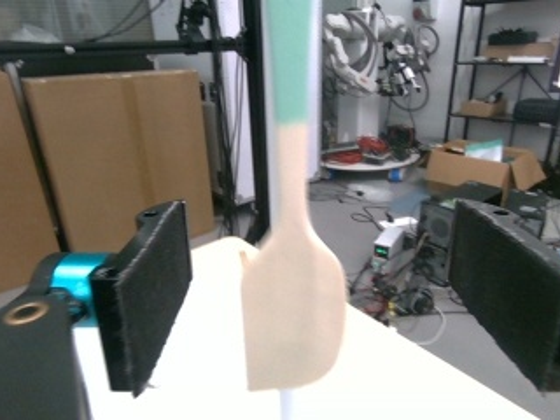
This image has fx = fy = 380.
Query: From the camera's point of view, which is nearer: the spatula at (293,298) or point (494,153)?
Result: the spatula at (293,298)
Query: Is point (312,193) set back farther from the camera than point (237,21)? (Y/N)
Result: Y
Query: How far into the scene is point (536,65), counting from the camera? [m]
Result: 2.62 m
Query: Is point (373,184) further away from the camera than point (161,146)? (Y/N)
Result: Y
Query: What's the camera's distance to point (191,62)? [m]
Result: 2.24 m
